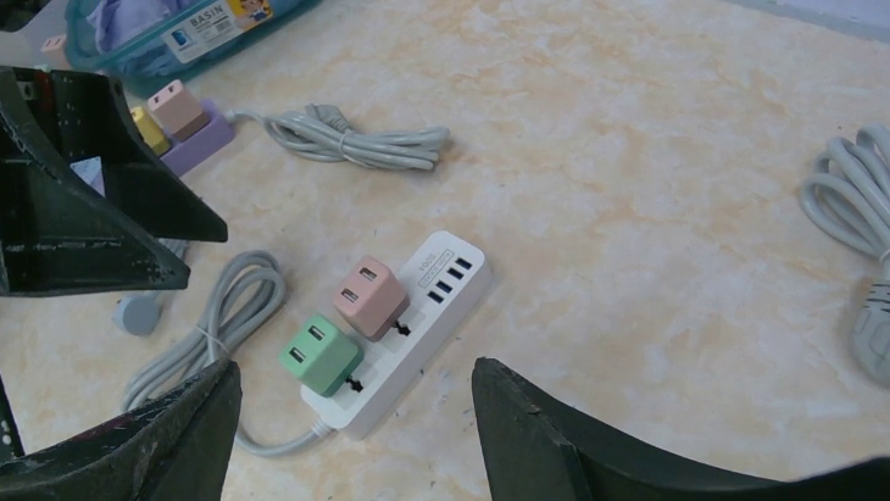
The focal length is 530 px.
<question>In this picture, the green plug @ (321, 356) is left of the gripper or right?</question>
<answer>left</answer>
<question>For the next grasp on the white power strip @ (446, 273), shift left or shift right?</question>
<answer>right</answer>
<question>Report the depth value at the white power strip. In mm, please. Just the number.</question>
<answer>370</answer>
<question>How far is the pink plug @ (371, 299) beyond where the jaws currently end, along the gripper axis, in mm? Just the number.</question>
<answer>130</answer>
